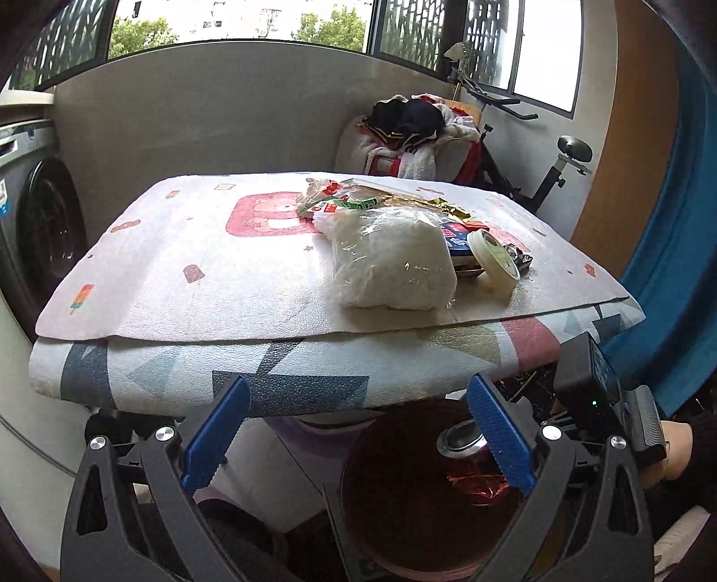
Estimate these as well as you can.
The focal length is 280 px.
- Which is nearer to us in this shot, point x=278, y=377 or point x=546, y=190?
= point x=278, y=377
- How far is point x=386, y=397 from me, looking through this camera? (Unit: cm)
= 19.9
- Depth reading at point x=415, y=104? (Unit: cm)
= 101.0
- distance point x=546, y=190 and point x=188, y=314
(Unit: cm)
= 156.4
